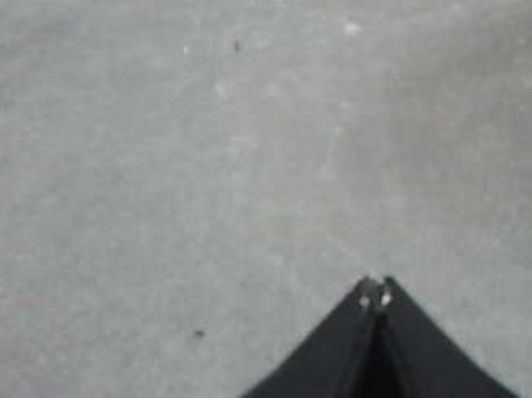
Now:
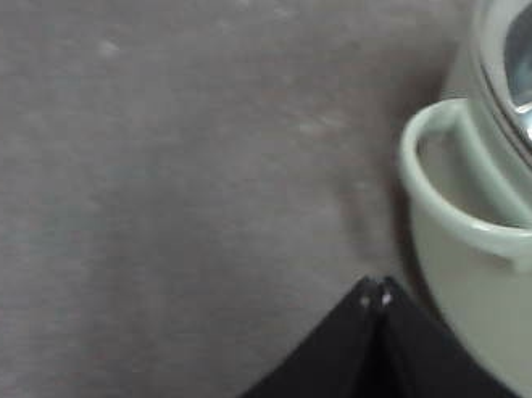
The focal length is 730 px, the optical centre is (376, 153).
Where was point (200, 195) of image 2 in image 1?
[438, 122]
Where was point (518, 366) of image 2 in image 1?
out of view
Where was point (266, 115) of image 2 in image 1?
[502, 65]
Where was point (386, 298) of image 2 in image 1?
on the gripper
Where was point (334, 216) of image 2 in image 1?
out of view
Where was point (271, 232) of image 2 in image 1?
[512, 149]
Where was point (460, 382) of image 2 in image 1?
on the gripper
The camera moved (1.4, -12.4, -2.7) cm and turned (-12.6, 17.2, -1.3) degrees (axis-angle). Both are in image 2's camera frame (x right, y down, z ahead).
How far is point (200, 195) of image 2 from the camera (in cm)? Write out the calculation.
Same point in image 1: (438, 122)
Lens distortion: small
With the camera's turn undone = (438, 122) rotated by (12.6, -17.2, 1.3) degrees = (216, -48)
Shift in y = -48 − 195 = -243 px
Pixels from centre = -48 − 153 = -201 px
Depth = (focal length × move down − pixels from centre × move ahead) ÷ shift = (730 × (-12.4) − (-201) × (-2.7)) ÷ (-243) = (-9052 − 542.7) ÷ (-243) = -9594.7 ÷ (-243) = 39.5 cm
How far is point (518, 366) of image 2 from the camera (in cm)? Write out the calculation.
Same point in image 1: out of view, so can't triangulate
Depth ≈ 29.9 cm
